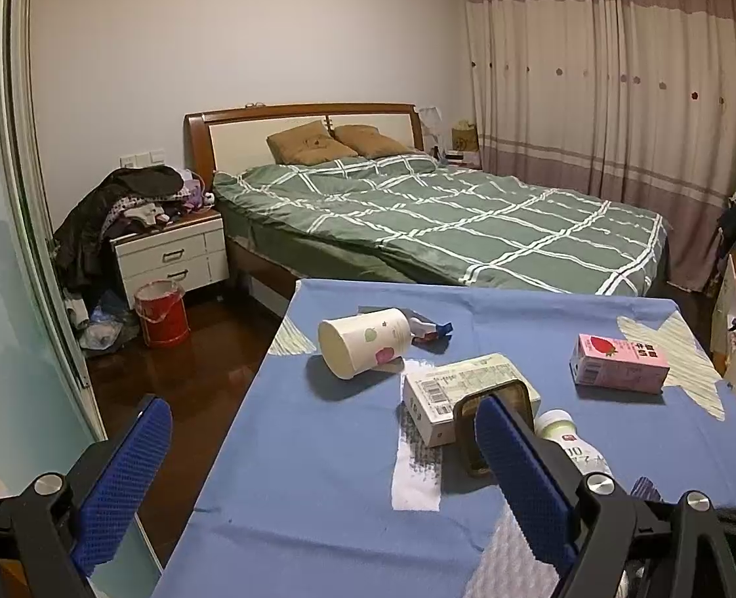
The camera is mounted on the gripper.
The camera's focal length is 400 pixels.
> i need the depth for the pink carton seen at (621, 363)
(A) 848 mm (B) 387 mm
B
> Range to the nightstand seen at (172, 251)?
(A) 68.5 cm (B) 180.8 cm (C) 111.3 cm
B
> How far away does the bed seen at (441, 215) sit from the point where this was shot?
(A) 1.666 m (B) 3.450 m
A
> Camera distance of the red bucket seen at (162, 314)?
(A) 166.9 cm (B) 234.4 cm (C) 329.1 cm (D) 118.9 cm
A
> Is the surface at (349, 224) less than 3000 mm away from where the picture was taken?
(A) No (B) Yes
B
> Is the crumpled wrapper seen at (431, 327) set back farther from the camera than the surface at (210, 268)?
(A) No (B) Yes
A
